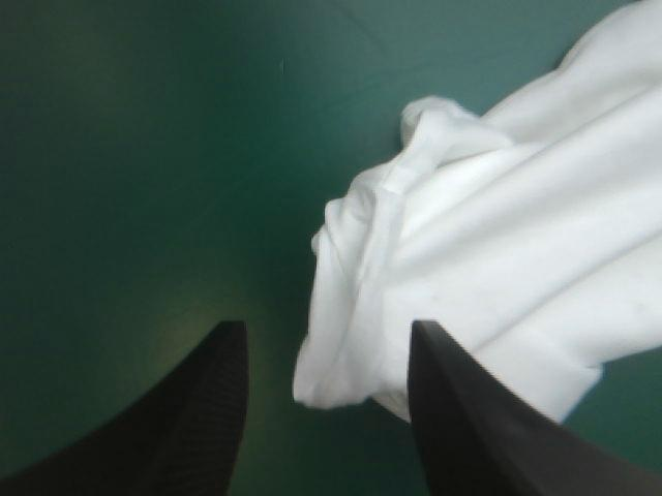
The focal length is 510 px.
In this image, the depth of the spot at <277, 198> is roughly 23.8 cm.
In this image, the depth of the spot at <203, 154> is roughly 24.2 cm.
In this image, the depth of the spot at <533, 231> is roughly 20.1 cm.
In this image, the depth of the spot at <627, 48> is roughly 21.2 cm.
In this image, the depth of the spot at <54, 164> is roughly 25.0 cm.
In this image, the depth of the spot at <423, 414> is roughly 10.5 cm.
